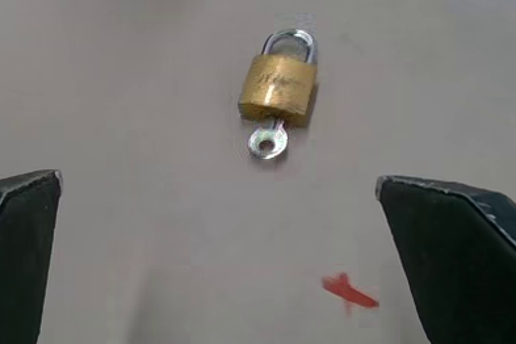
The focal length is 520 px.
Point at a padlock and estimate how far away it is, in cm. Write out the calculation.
Pixel: (279, 82)
Edge pixels: (250, 70), (314, 82)
Span in pixels = sqrt((314 - 250)^2 + (82 - 70)^2) = 65 px
Actual span: about 2.3 cm
Distance = focal length * actual span / span in pixels = 520 * 2.3 / 65 = 18.4 cm
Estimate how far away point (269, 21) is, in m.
0.22
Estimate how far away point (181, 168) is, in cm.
18.2
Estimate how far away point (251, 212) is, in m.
0.17
